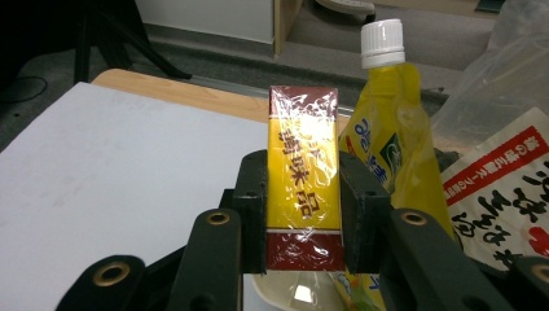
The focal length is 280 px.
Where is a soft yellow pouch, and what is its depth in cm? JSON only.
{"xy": [389, 161], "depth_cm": 14.3}
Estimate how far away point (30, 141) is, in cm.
36.6
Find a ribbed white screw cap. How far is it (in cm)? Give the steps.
Pixel: (383, 43)
Opposite edges: (379, 21), (383, 65)
Size in the image = √((383 - 379)² + (65 - 21)²) = 44 px
Physical size ≈ 2.1 cm
Distance from the camera = focal length × physical size / size in the image = 280 × 2.1 / 44 = 13.4 cm
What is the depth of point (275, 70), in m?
1.399
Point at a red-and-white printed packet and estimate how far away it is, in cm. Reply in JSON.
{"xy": [501, 195], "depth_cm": 15.0}
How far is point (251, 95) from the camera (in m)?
1.278
